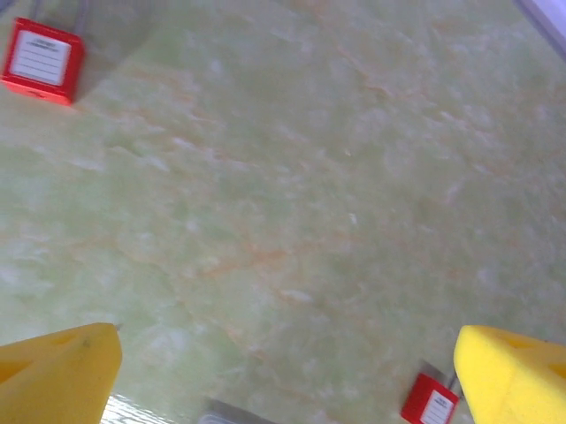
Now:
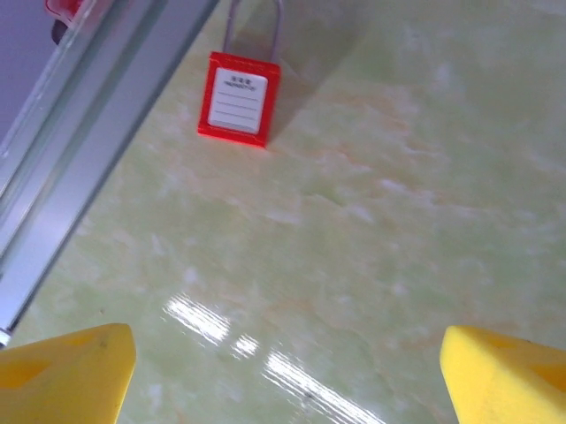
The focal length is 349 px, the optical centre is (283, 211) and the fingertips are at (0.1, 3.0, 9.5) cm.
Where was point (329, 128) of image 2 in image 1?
[128, 96]
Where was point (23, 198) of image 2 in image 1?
out of view
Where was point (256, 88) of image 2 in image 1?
[58, 51]
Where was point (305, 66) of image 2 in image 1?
[107, 48]
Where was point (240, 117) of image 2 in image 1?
[43, 71]
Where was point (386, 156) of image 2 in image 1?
[176, 120]
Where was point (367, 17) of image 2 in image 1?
[157, 20]
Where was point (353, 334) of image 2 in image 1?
[155, 266]
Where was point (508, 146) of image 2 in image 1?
[266, 120]
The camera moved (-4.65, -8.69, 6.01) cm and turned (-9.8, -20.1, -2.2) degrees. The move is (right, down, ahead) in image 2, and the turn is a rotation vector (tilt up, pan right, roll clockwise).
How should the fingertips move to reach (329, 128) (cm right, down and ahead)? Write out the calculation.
Match in image 1: (128, 96)
Lens distortion: small
Corrected for the turn = (128, 96) rotated by (9.8, 20.1, 2.2) degrees = (259, 35)
Disparity in y = 35 − 128 = -93 px
Pixels from centre = 35 − 211 = -176 px
Depth = (focal length × move down − pixels from centre × move ahead) ÷ disparity = (349 × (-8.69) − (-176) × 6.01) ÷ (-93) = (-3032.81 − (-1057.76)) ÷ (-93) = -1975.05 ÷ (-93) = 21.2 cm
Right of the camera = (x − centre x) × depth ÷ focal length = (329 − 283) × 21.2 ÷ 349 = 2.8 cm
Down from the camera = (y − centre y) × depth ÷ focal length = (128 − 211) × 21.2 ÷ 349 = -5.0 cm
Offset = (right, down, depth) − fingertips = (2.8, -5.0, 21.2) − (0.1, 3.0, 9.5) = (2.7, -8.0, 11.7) cm
Between the fingers? no
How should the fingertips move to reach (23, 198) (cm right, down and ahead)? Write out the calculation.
Match in image 1: out of view, so can't triangulate
Depth ≈ 23.6 cm
Right of the camera ≈ -17.8 cm
Down from the camera ≈ -0.9 cm
Offset = (right, down, depth) − fingertips = (-17.8, -0.9, 23.6) − (0.1, 3.0, 9.5) = (-17.9, -3.9, 14.1) cm
Between the fingers? no
